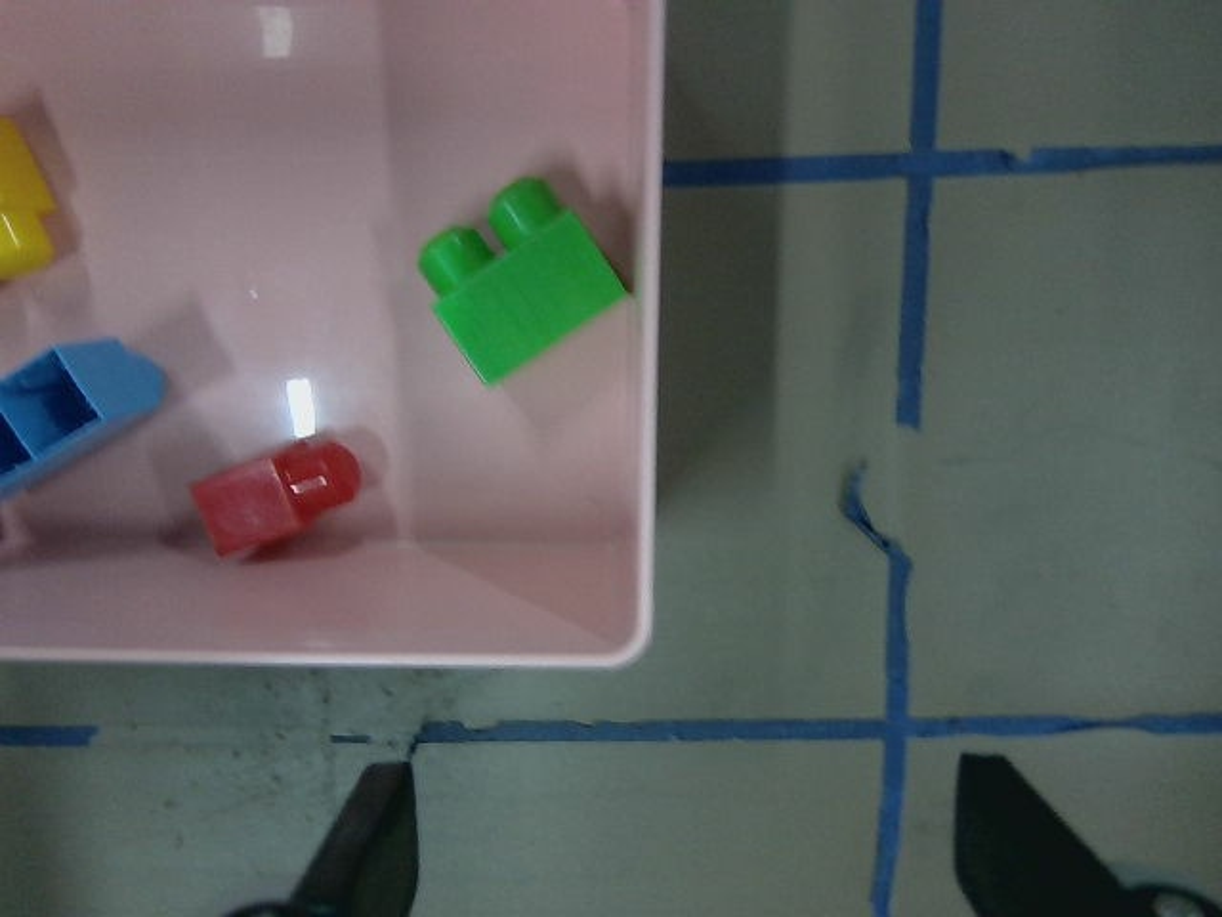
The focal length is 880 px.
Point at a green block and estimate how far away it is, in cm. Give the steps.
Position in the image: (506, 306)
Edges: (443, 325), (585, 228)
Apparent span = √((585 - 443)² + (325 - 228)²) = 172 px
True span ≈ 6.3 cm
Distance = focal length × true span / apparent span = 880 × 6.3 / 172 = 32.2 cm
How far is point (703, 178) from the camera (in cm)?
34.6
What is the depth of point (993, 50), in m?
0.334
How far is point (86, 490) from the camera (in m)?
0.378
